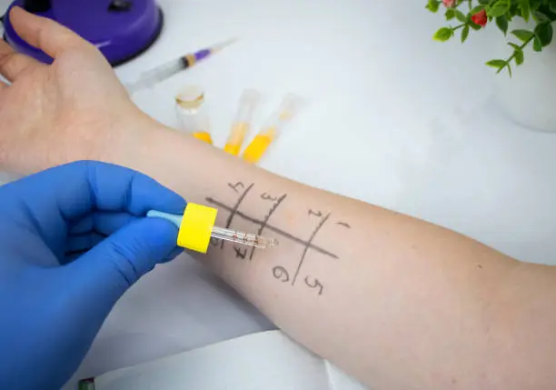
Operator: I need the width of the small glass vial at pixel (193, 114). Give it in millimetres.
Robot: 19 millimeters
Operator: the depth at the yellow syringe cap at pixel (196, 227) in millimetres?
Robot: 368 millimeters
Operator: What's the distance to the small glass vial at pixel (193, 114) from the camera position in millimetres?
Robot: 498 millimeters
Operator: Roughly how long would you say the yellow syringe cap at pixel (196, 227) is in millimetres?
Robot: 22 millimeters
